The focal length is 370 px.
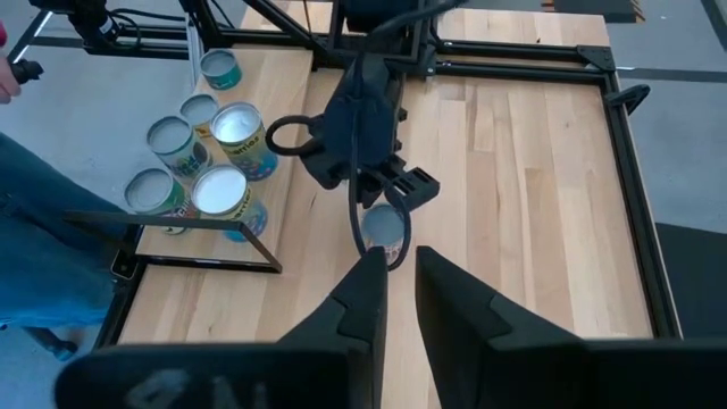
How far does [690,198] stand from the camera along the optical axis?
4.894ft

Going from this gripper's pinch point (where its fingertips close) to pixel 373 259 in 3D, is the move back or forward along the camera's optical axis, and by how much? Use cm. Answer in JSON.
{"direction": "back", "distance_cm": 1.8}

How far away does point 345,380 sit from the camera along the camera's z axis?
3.4 centimetres

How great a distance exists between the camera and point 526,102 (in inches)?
25.94

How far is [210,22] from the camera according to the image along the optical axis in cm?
65.2

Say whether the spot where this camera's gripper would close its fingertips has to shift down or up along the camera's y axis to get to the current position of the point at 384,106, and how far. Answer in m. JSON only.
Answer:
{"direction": "up", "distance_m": 0.093}

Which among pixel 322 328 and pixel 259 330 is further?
pixel 259 330

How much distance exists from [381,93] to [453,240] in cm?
32.7

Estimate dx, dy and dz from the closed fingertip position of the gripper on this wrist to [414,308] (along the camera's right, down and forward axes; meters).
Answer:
(0.061, 0.128, 0.399)

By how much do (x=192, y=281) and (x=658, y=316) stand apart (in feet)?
2.12

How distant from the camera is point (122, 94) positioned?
1.86 m

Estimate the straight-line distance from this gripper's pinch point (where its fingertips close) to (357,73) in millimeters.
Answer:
200

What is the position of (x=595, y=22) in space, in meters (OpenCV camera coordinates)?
(0.473, -0.366, 0.737)

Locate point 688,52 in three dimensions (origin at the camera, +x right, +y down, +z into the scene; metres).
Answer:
(1.652, -0.757, 1.841)

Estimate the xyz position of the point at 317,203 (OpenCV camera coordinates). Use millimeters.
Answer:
(-72, 2, 586)

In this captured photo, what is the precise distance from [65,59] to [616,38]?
9.740 ft

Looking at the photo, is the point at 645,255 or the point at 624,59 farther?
the point at 624,59

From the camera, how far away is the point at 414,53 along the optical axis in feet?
1.04

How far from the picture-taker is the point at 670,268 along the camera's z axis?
1348mm

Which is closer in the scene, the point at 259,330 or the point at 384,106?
the point at 384,106

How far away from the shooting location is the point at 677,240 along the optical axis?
1.40m

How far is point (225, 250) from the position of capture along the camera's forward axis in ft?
1.68

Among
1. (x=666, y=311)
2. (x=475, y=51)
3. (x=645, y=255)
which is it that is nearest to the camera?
(x=666, y=311)

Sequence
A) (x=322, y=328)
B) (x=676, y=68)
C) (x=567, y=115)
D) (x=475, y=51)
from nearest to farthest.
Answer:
(x=322, y=328), (x=567, y=115), (x=475, y=51), (x=676, y=68)

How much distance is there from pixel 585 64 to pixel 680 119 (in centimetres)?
143.7

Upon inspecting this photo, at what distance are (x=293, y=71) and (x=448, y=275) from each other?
642 millimetres

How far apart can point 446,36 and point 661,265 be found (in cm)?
53.8
